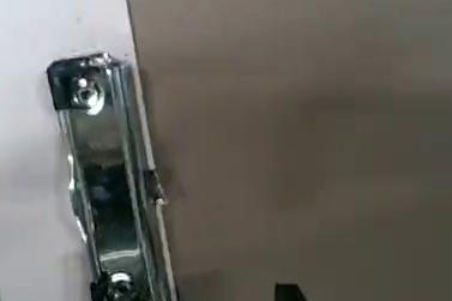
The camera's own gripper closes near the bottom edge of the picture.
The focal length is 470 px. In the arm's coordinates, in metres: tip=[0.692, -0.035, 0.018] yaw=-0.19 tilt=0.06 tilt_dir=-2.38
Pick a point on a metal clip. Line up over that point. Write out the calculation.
Metal clip: at (116, 196)
Spot straight below the gripper: (142, 281)
Offset right in the picture ≈ -0.008 m
Offset up in the picture ≈ 0.031 m
Picture right, in the arm's axes = (cos(yaw), sin(yaw)) = (cos(-0.19), sin(-0.19)) = (0.982, -0.189)
Picture up, in the arm's axes = (-sin(yaw), cos(yaw)) = (0.189, 0.982)
Move = offset right · picture right + offset up · picture up = -0.008 · (0.982, -0.189) + 0.031 · (0.189, 0.982) = (-0.002, 0.032) m
New position = tip + move = (0.692, -0.035) + (-0.002, 0.032) = (0.690, -0.003) m
Distance to move = √((-0.002)² + 0.032²) = 0.032 m
Already lined up (within 0.02 m)? 0.032 ≥ 0.02, so no
